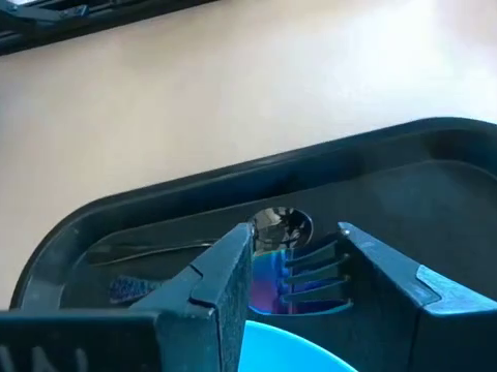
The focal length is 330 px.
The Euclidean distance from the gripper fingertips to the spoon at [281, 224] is 132 mm.
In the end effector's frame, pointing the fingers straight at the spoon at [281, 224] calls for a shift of 2 mm to the left and 56 mm down.
